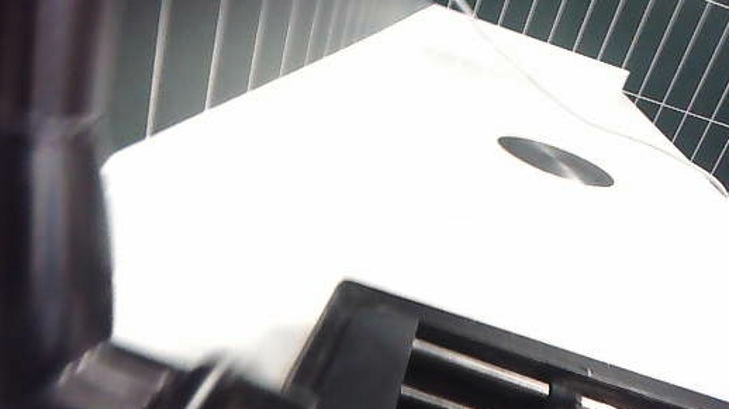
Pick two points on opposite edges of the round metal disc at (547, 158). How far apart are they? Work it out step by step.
Physical size: about 16.1 cm
Opposite edges: (499, 142), (612, 180)
Size in the image = sqrt((612 - 499)^2 + (180 - 142)^2) = 119 px
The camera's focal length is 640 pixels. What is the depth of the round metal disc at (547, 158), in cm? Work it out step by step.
Distance = focal length * physical size / size in the image = 640 * 16.1 / 119 = 86.6 cm
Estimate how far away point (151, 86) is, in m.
0.339
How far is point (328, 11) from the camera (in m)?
0.649
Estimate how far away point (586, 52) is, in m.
1.803
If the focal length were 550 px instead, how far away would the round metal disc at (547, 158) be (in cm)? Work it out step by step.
Distance = focal length * physical size / size in the image = 550 * 16.1 / 119 = 74.4 cm
